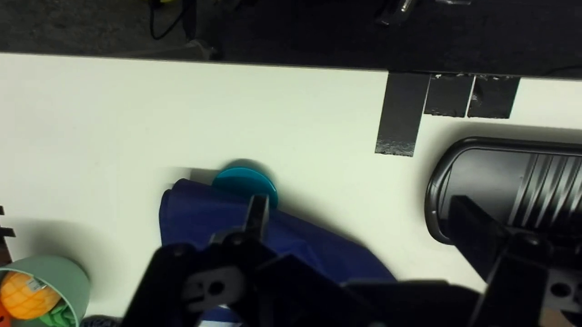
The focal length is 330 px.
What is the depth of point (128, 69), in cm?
45.3
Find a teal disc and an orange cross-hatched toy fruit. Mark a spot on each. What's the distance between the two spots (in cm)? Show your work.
Teal disc: pixel (245, 179), depth ≈ 47.8 cm
Orange cross-hatched toy fruit: pixel (29, 299), depth ≈ 53.8 cm
Offset in the image plane ≈ 40.7 cm
Depth offset = 53.8 - 47.8 = 6.0 cm
Distance = sqrt(offset in the image plane^2 + depth offset^2) = sqrt(40.7^2 + 6.0^2) = 41.1 cm
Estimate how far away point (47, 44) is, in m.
1.28
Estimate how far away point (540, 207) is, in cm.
44.2
